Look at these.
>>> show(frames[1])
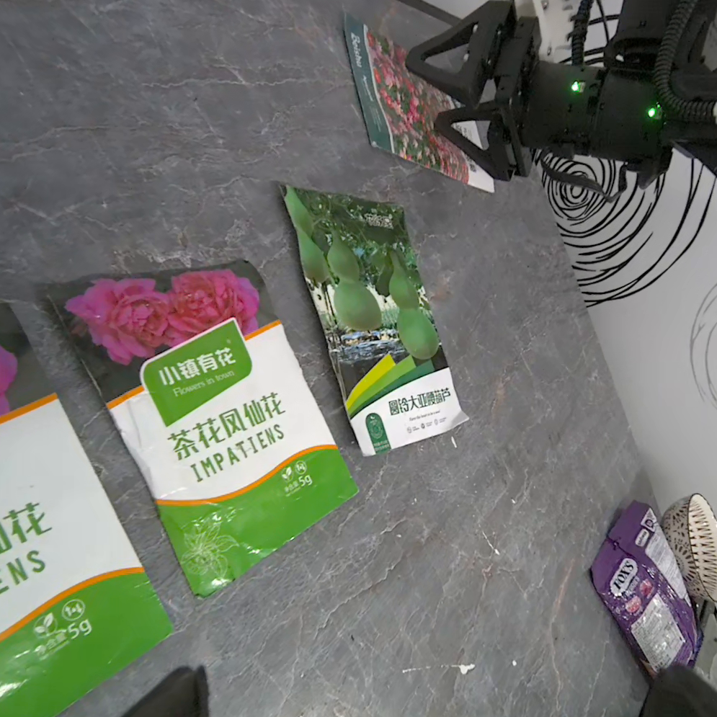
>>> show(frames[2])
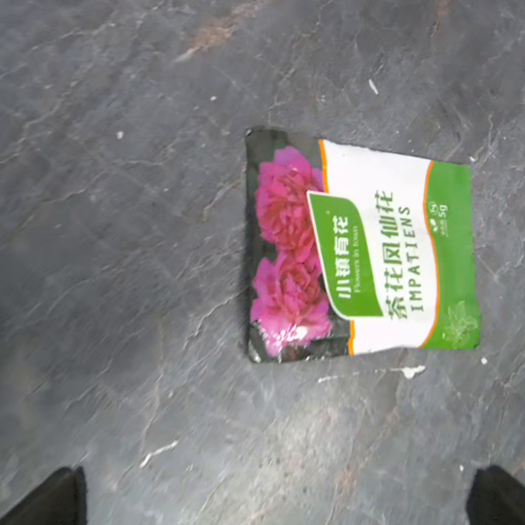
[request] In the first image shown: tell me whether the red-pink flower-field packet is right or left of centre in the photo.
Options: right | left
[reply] left
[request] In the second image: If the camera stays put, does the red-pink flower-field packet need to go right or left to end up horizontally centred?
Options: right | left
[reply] left
